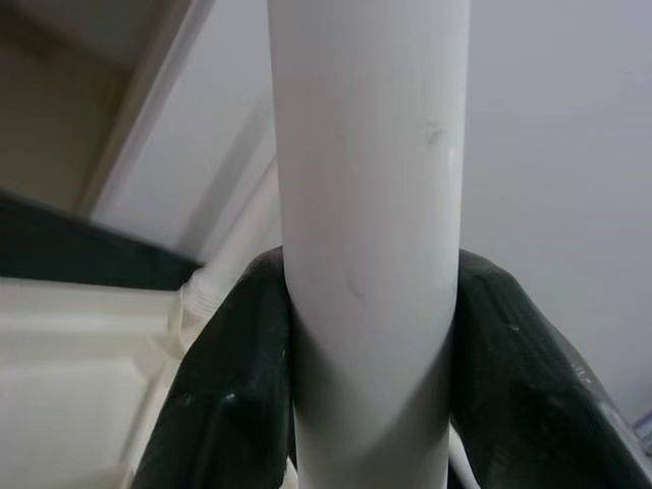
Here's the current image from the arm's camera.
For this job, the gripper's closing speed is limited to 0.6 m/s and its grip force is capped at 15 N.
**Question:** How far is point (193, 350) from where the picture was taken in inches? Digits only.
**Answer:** 2.5

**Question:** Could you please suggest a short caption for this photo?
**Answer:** Close-up from a gripper's camera

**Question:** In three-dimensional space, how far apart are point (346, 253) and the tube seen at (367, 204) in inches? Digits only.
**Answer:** 0.3

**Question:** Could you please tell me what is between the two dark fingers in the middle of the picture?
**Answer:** It is a smooth white cylinder, like a tube or pole, with a few faint marks on it.

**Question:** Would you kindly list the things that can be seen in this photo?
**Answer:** A white cylinder, two black gripper fingers, a second white tube-like piece behind, a dark green strip, a pale tray-like object and pale flat surfaces.

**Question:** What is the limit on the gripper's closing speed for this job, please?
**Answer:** 0.6 m/s

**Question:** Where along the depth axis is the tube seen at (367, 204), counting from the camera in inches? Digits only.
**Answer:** 2.4

